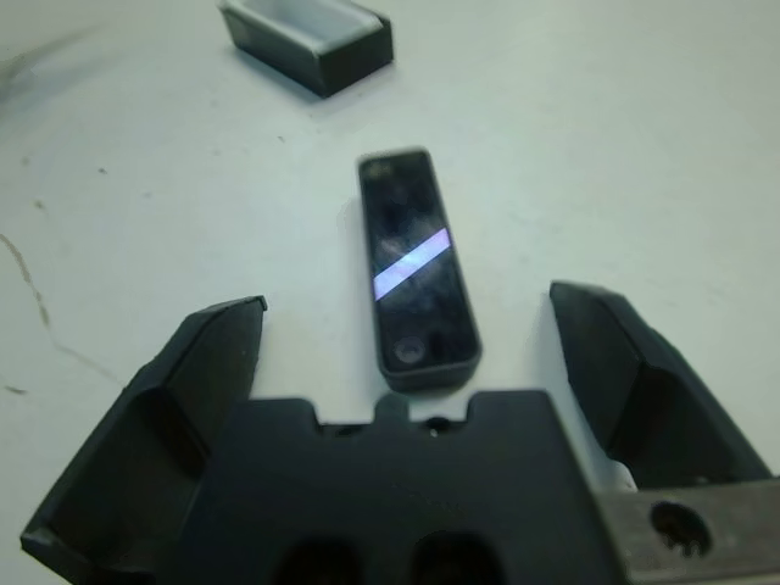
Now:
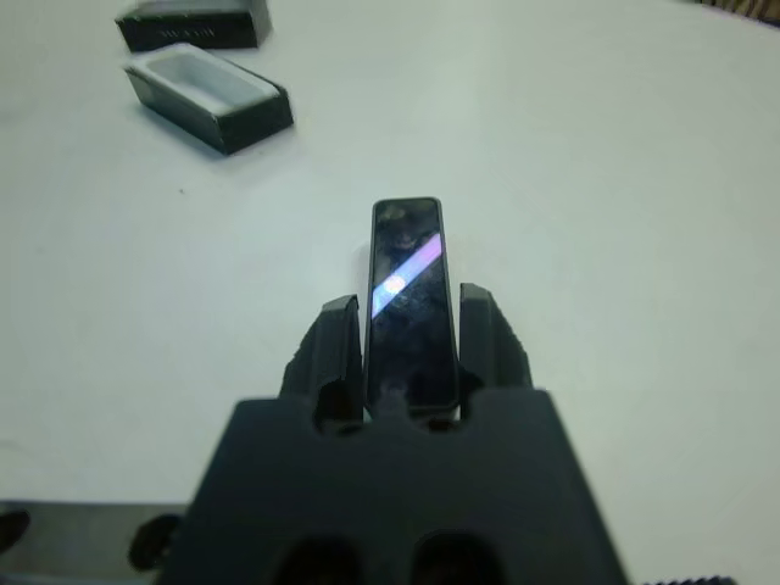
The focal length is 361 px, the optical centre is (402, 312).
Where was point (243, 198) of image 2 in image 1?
[341, 145]
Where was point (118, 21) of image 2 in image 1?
out of view
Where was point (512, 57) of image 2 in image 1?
out of view
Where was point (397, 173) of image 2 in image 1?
[513, 115]
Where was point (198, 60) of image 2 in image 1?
out of view
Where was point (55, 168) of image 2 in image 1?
[157, 114]
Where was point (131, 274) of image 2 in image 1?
[234, 225]
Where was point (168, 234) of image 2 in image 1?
[269, 184]
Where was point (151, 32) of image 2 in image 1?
out of view
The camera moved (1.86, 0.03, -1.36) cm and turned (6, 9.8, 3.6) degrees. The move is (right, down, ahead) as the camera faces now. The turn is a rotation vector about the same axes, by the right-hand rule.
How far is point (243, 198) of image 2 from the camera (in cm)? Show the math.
Same point in image 1: (341, 145)
Lens distortion: small
With the camera's turn undone = (341, 145) rotated by (-6, -9.8, -3.6) degrees = (270, 189)
Disparity in x = 270 − 243 = 27 px
Pixels from centre = 270 − 402 = -132 px
Depth = (focal length × move right − pixels from centre × move ahead) / disparity = (361 × 1.86 − (-132) × (-1.36)) / 27 = (671.46 − 179.52) / 27 = 491.94 / 27 = 18.2 cm
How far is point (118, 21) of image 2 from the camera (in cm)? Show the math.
Same point in image 1: out of view, so can't triangulate
Depth by eye ≈ 27.7 cm
